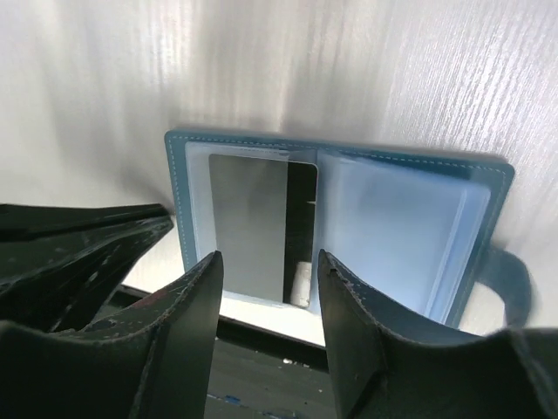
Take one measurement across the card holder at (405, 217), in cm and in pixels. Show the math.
True size ≈ 16.1 cm
Opposite edges: (177, 215), (488, 243)
Size in pixels = √((488 − 177)² + (243 − 215)²) = 312 px
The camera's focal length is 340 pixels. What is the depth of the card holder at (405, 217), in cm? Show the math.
Depth = focal length × true size ÷ size in pixels = 340 × 16.1 ÷ 312 = 17.5 cm
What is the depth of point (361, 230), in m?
0.170
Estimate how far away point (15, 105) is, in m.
0.197
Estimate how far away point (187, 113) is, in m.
0.171
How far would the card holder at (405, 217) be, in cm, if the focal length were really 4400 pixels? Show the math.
Depth = focal length × true size ÷ size in pixels = 4400 × 16.1 ÷ 312 = 227.1 cm
